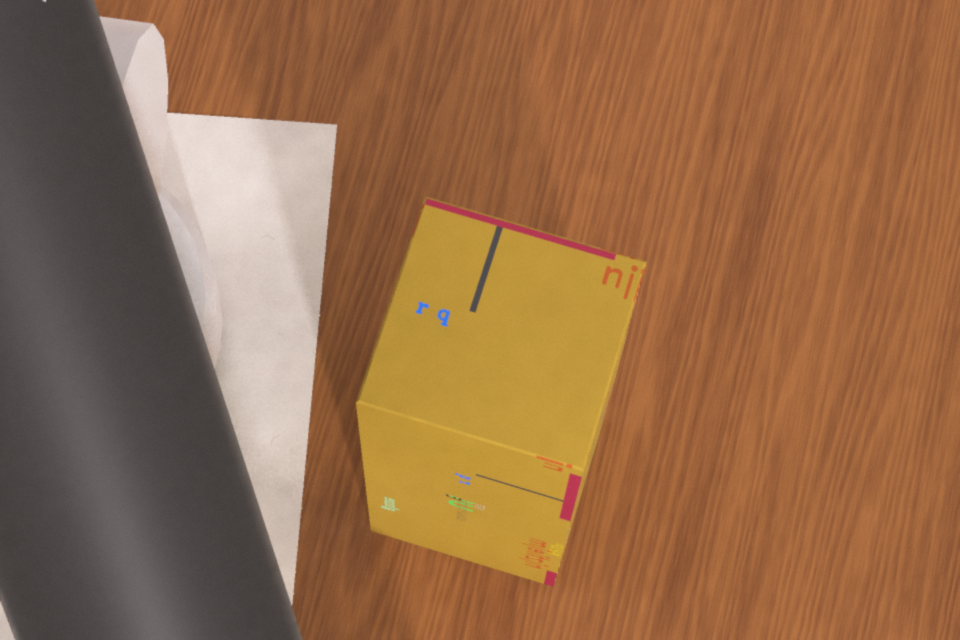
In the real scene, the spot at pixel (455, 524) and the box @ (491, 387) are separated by 132 millimetres, point to point.
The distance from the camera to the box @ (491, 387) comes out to 730 millimetres.
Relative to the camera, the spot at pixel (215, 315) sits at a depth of 901 millimetres.
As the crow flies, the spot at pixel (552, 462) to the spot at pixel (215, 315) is 222 millimetres.
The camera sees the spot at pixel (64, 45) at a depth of 596 millimetres.
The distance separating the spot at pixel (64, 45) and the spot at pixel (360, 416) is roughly 192 millimetres.
